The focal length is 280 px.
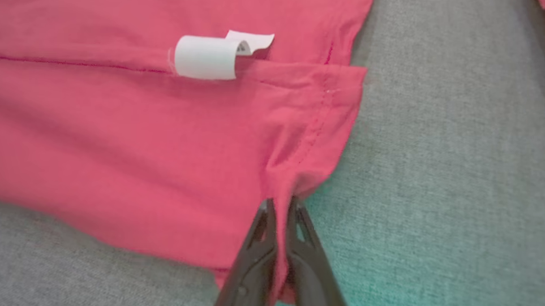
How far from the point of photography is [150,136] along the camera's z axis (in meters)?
0.121

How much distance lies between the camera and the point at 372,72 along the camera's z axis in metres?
0.145

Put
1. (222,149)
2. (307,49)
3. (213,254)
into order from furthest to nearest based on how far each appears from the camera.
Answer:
(307,49) → (222,149) → (213,254)

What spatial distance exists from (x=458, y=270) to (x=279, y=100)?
0.323ft

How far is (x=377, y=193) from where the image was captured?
0.370ft

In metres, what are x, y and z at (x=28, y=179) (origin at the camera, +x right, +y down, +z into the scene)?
(-0.099, 0.010, 0.112)

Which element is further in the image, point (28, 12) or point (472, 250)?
point (28, 12)

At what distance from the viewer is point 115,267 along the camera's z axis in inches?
4.03

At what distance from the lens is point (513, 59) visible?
0.151 m

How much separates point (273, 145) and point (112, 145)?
67 millimetres

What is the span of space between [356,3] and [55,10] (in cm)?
16.9

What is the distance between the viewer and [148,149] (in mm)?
117

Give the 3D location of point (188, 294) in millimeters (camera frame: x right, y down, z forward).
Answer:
(-31, 52, 97)

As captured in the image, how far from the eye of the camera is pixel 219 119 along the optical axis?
4.92 inches

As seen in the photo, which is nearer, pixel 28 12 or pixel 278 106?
pixel 278 106

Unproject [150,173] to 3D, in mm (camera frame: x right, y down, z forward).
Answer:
(-49, 8, 112)

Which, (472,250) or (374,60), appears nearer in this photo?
(472,250)

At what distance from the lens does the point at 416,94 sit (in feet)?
0.452

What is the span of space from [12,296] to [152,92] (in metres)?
0.099

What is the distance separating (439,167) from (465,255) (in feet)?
0.124

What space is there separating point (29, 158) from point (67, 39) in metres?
0.068

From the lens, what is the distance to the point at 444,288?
9.6 cm

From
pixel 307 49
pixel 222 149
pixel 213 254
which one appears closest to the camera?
pixel 213 254
